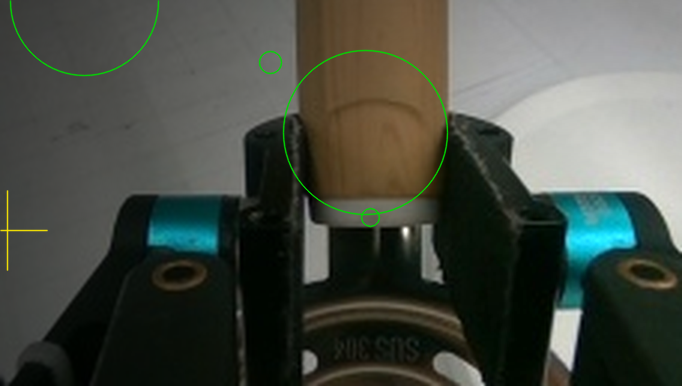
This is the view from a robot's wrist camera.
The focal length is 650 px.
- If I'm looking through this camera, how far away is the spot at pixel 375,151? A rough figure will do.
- 4 inches.
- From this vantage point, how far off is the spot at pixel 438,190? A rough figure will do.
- 4 inches.
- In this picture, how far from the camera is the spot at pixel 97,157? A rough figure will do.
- 10 inches.
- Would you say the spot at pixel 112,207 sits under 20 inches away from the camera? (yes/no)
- Yes.
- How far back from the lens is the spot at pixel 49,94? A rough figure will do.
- 11 inches.
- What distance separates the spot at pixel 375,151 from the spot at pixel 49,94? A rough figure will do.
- 9 inches.
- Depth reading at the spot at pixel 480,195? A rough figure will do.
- 3 inches.
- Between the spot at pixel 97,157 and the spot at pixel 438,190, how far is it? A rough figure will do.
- 7 inches.
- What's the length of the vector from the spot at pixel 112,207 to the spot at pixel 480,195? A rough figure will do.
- 7 inches.
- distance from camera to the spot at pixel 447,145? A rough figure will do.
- 4 inches.
